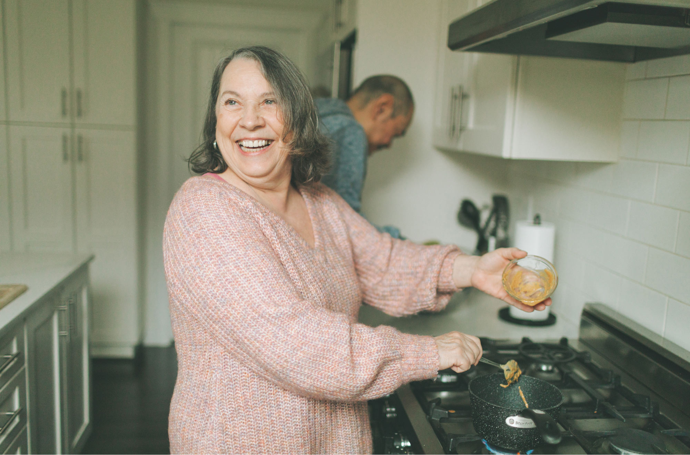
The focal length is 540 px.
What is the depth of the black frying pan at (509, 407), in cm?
92.0
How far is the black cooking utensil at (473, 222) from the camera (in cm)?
240.0
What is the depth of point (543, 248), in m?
1.744
